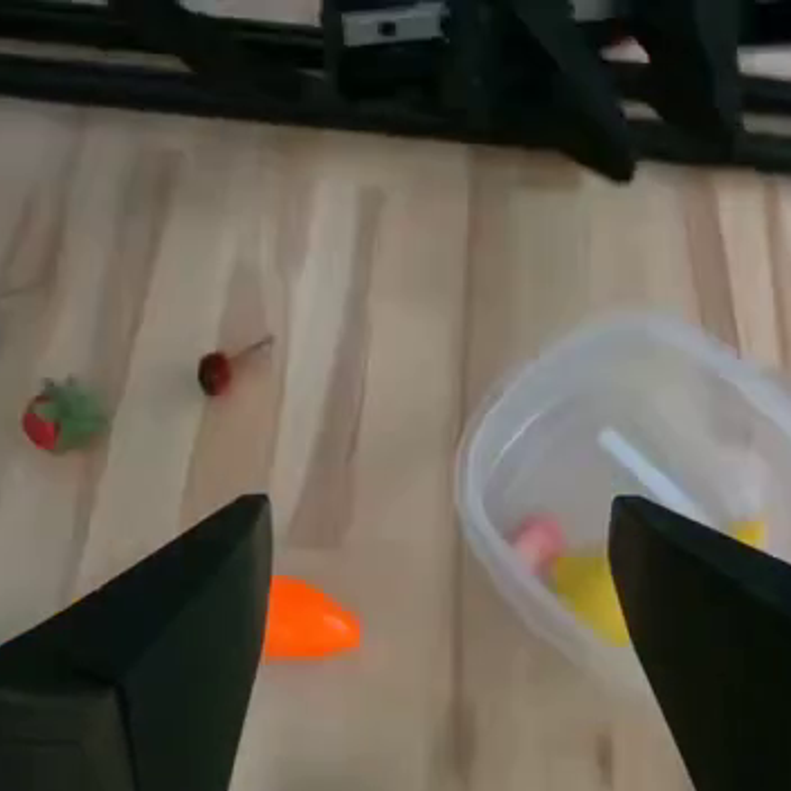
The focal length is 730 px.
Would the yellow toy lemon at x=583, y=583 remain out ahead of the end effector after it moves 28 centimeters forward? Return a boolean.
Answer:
False
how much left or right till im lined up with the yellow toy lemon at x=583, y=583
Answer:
Right 7.3 centimeters
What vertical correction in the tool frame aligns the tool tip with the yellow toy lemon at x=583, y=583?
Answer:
Down 13.3 centimeters
